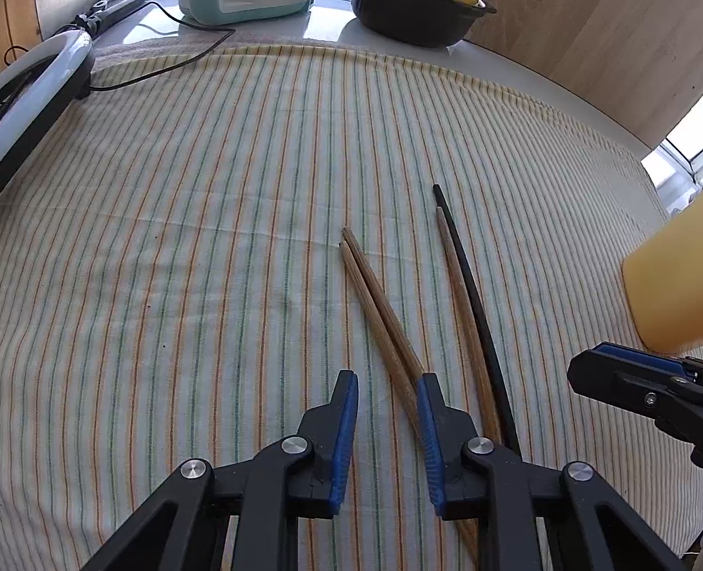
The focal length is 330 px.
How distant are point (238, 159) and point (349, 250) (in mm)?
84

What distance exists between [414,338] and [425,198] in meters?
0.088

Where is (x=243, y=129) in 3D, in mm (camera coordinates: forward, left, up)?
(183, 68, 96)

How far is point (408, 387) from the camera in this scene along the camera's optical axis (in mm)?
136

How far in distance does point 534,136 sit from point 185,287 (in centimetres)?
31.9

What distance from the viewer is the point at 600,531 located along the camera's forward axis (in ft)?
0.125

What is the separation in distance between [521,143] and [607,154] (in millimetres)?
195

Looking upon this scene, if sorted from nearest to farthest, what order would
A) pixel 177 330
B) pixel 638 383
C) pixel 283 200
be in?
1. pixel 638 383
2. pixel 177 330
3. pixel 283 200

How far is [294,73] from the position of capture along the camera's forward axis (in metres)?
0.221

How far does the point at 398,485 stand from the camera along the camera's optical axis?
0.392 feet

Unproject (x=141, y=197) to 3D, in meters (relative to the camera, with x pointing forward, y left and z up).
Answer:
(0.149, 0.114, 0.048)

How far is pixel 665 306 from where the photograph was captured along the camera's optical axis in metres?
0.164

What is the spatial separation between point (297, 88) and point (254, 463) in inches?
9.29

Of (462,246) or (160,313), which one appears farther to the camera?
(462,246)

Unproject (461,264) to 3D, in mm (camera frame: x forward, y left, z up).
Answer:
(172, -58, 12)

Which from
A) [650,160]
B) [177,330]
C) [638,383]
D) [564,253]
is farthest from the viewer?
[650,160]

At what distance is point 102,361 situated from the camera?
11.2 cm

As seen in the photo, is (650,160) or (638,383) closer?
(638,383)

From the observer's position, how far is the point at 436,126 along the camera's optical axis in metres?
0.228

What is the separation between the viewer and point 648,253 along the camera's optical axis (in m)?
0.187

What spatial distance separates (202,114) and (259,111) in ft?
0.127

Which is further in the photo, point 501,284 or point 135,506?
point 501,284

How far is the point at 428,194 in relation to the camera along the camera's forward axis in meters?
0.193
